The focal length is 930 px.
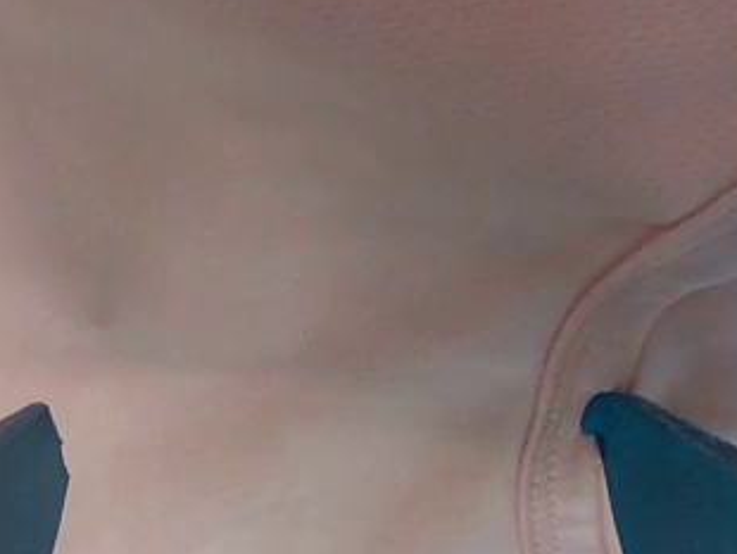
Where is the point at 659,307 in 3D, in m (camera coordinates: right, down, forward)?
(0.043, 0.005, 0.138)

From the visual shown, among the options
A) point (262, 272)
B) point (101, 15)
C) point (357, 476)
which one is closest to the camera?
point (101, 15)

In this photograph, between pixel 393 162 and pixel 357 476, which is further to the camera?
pixel 357 476

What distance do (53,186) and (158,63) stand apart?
31 millimetres

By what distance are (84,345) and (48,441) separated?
0.033 metres

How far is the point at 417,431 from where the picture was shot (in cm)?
16.5

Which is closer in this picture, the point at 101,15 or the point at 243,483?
the point at 101,15

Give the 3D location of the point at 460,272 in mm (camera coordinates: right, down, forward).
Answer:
(14, -1, 142)

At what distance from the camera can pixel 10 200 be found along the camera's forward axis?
15.1cm

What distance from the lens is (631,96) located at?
0.394ft

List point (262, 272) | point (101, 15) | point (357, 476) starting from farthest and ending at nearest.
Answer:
point (357, 476)
point (262, 272)
point (101, 15)

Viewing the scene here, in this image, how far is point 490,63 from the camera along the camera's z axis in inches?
4.76

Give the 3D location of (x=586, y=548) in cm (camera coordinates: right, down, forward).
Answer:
(4.1, 5.1, 17.3)

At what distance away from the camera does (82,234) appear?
0.153 meters

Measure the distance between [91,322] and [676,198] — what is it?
101 mm

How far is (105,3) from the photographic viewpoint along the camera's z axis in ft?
0.415

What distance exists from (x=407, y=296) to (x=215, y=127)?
0.040 meters

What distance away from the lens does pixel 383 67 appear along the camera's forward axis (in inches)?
4.89

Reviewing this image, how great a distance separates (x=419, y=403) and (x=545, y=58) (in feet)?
0.217

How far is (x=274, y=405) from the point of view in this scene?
16.9cm

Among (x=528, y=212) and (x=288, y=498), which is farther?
(x=288, y=498)

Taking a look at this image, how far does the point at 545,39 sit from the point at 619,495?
6.9cm

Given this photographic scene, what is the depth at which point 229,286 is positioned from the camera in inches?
6.04
